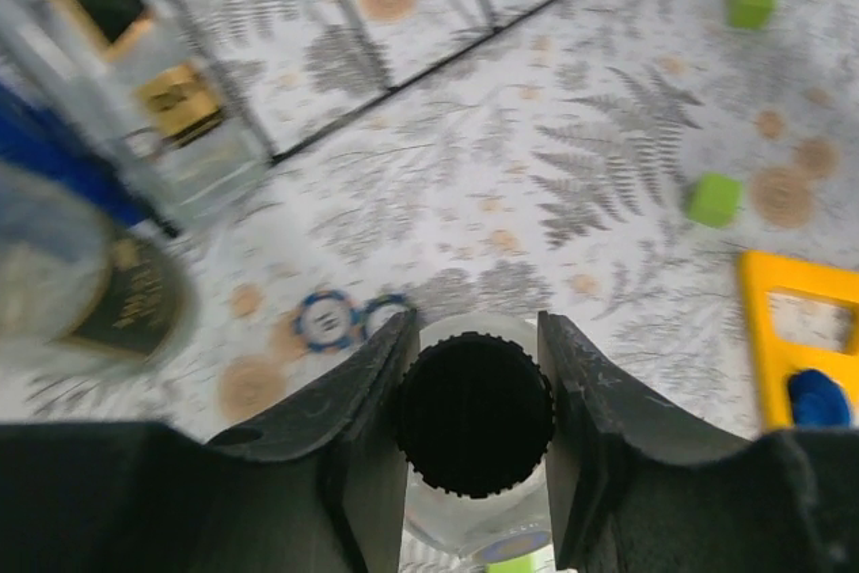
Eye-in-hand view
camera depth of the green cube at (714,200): 37.1 centimetres
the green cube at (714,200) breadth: 2.9 centimetres
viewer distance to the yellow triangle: 36.8 centimetres
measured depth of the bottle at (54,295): 23.3 centimetres
